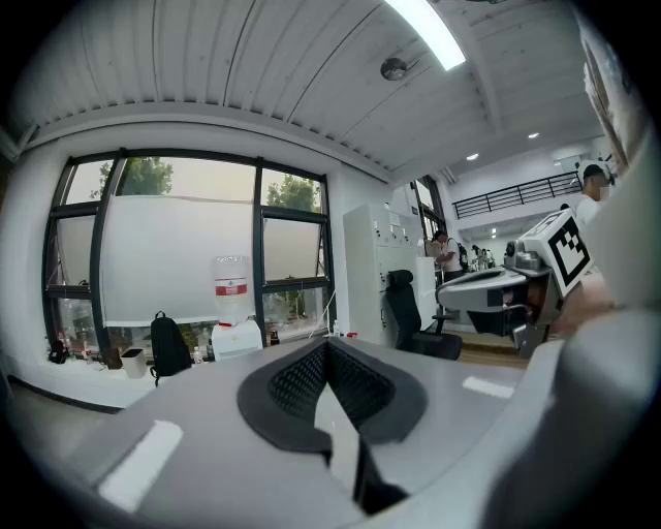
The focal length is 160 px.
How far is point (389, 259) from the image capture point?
5.137ft

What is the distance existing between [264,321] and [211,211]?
51.12 inches

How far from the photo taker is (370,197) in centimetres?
220.3

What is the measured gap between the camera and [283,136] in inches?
56.26

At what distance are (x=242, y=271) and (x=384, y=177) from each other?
2617 millimetres

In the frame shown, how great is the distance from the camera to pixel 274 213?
1629 mm

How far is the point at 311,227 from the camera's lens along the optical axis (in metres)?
2.02

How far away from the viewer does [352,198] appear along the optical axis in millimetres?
1973

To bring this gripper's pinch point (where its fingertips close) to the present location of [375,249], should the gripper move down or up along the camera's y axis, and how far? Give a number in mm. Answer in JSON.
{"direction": "up", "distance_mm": 177}

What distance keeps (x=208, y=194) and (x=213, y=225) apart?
353mm

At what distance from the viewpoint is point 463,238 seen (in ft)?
17.50

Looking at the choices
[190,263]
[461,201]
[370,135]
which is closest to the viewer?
[190,263]

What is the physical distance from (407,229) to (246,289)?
1.91m

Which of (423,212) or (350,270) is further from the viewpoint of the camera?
(423,212)

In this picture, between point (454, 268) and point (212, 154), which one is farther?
point (454, 268)

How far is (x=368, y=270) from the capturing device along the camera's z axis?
1512mm

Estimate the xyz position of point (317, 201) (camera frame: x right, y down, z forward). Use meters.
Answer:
(-0.146, -0.855, 2.115)

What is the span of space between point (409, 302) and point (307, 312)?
122.5cm

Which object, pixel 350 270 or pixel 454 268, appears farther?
pixel 454 268

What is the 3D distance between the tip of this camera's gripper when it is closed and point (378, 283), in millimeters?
1408

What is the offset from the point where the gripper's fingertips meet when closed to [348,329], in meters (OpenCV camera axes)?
(0.232, 0.726, 1.617)

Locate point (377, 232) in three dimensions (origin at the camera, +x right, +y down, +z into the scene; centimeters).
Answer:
(49.4, -29.5, 150.1)

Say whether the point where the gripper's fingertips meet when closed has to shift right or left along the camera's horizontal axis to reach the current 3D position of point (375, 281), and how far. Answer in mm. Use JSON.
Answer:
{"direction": "right", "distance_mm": 443}

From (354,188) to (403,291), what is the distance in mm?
1491

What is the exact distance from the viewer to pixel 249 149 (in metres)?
1.43

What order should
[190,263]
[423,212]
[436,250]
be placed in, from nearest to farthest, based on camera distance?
[190,263], [436,250], [423,212]

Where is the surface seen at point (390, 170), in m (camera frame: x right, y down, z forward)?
(1.155, -1.681, 2.510)
